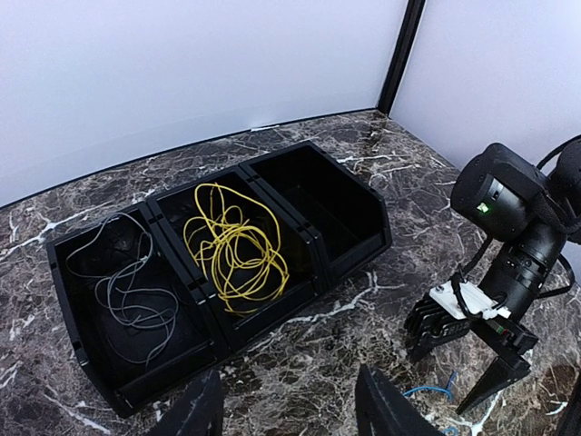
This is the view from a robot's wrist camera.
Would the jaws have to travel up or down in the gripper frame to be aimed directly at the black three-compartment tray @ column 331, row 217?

Down.

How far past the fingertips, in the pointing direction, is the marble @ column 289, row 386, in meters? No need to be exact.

About 0.12 meters.

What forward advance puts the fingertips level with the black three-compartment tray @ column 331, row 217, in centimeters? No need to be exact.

About 34 centimeters.

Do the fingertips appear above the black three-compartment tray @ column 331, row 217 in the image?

No.

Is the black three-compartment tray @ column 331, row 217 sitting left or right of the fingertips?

Right.

